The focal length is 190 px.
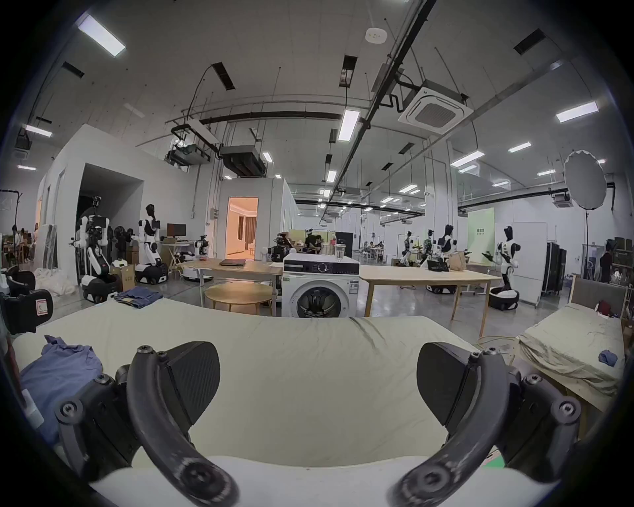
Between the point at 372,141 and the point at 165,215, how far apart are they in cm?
766.3

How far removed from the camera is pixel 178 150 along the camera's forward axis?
3859mm

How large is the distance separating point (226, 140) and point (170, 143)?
1926mm

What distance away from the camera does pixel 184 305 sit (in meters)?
0.905

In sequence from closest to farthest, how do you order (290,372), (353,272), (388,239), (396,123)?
(290,372) < (353,272) < (396,123) < (388,239)

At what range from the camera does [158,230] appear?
9.579 ft

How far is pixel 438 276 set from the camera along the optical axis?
5.101ft

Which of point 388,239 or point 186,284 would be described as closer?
point 186,284

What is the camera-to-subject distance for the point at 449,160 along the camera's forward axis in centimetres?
515.4

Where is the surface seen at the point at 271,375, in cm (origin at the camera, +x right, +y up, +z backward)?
(-14.0, -37.4, -48.9)

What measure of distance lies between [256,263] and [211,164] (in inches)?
210.85

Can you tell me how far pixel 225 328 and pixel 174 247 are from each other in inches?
166.48

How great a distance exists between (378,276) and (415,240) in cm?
578.3

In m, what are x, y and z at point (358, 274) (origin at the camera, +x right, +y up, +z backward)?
(0.309, -0.154, -1.388)

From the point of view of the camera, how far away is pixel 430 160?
540.5 centimetres

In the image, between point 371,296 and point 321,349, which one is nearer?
point 321,349

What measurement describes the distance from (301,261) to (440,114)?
3.254 meters

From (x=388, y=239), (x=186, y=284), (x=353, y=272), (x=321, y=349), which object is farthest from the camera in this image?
(x=388, y=239)

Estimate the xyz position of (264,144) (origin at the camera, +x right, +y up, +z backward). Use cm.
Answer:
(-227.3, 469.9, -702.5)

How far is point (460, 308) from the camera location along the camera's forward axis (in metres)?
2.519

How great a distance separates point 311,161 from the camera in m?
8.474

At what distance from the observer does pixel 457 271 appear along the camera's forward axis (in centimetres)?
184.1

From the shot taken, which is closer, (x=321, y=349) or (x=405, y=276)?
(x=321, y=349)
